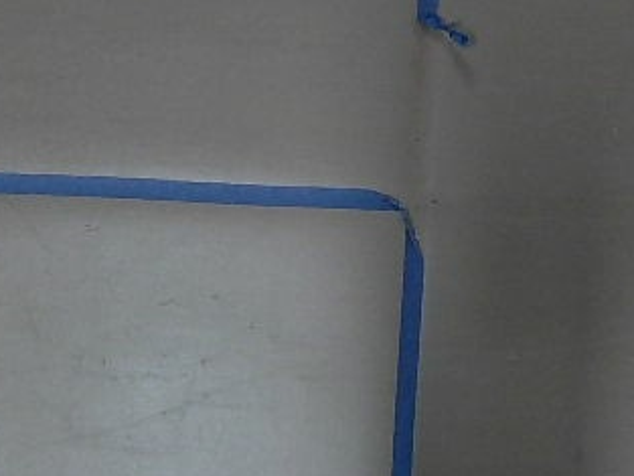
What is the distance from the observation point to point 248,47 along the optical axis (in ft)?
1.506

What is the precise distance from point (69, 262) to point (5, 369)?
64 mm

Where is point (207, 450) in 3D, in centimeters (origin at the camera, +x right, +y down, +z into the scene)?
(-5.5, 10.7, 46.8)

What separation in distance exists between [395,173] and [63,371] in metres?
0.192

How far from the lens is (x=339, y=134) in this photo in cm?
45.8

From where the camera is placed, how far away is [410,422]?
18.14 inches

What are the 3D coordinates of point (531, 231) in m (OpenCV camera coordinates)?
(0.104, -0.003, 0.453)

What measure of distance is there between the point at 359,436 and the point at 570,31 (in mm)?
221

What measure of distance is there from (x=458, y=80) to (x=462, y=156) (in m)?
0.036

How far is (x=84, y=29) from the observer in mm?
464

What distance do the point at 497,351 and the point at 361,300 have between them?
2.81 inches

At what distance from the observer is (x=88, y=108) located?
0.465 m

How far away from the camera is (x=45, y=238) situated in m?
0.470

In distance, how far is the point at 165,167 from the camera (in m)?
0.464

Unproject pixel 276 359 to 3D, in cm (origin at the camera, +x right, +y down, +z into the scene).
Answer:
(-2.0, 6.0, 46.4)

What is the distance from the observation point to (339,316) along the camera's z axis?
0.461 m

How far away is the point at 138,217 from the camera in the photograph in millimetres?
466

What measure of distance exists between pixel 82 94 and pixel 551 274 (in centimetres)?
24.3
